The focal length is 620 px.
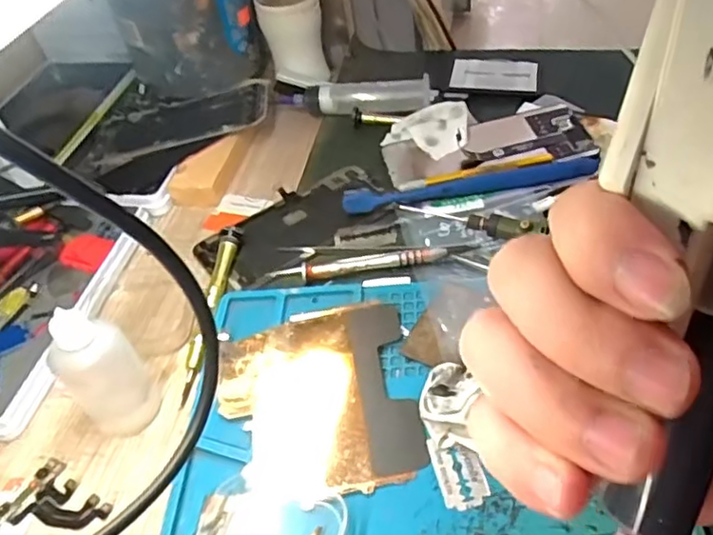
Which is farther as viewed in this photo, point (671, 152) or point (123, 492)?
point (123, 492)

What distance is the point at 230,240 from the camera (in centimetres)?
43.2

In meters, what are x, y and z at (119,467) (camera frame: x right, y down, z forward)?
(-0.119, 0.103, 0.349)

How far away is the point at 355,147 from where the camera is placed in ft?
1.668

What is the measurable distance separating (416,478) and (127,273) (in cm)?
24.3

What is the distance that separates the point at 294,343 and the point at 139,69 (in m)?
0.339

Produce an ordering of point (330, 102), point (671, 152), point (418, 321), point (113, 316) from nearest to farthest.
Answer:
point (671, 152), point (418, 321), point (113, 316), point (330, 102)

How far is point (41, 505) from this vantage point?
34.0 centimetres

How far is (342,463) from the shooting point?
0.319 m

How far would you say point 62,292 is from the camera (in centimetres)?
44.7

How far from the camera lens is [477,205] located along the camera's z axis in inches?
16.73

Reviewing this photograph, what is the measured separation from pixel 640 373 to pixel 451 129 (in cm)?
38.8

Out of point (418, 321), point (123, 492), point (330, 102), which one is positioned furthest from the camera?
point (330, 102)

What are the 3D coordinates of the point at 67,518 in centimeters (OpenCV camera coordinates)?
(-13.8, 12.1, 33.4)

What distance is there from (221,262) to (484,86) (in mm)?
275

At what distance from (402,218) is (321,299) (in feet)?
0.273

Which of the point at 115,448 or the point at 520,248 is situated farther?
the point at 115,448

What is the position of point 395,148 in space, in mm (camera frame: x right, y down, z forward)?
(34, -95, 496)

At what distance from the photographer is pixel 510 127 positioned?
0.491m

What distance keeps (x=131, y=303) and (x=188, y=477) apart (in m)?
0.144

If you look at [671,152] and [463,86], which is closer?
[671,152]

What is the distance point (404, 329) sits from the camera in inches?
14.61

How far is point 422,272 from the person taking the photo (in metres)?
0.402
